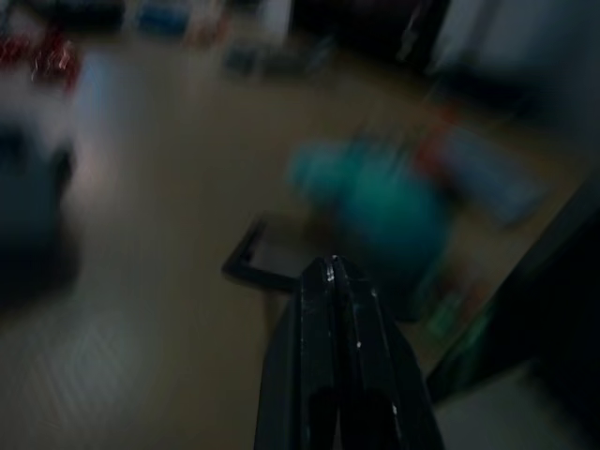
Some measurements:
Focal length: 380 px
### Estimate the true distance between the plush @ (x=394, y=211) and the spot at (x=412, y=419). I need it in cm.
The distance is about 14.1 cm.

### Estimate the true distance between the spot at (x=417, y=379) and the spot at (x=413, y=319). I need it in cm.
The distance is about 13.8 cm.

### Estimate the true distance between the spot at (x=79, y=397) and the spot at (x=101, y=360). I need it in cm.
The distance is about 1.7 cm.

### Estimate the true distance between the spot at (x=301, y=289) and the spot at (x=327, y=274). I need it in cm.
The distance is about 1.2 cm.

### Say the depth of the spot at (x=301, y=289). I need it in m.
It's roughly 0.089 m from the lens.

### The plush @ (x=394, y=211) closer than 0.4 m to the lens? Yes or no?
Yes.

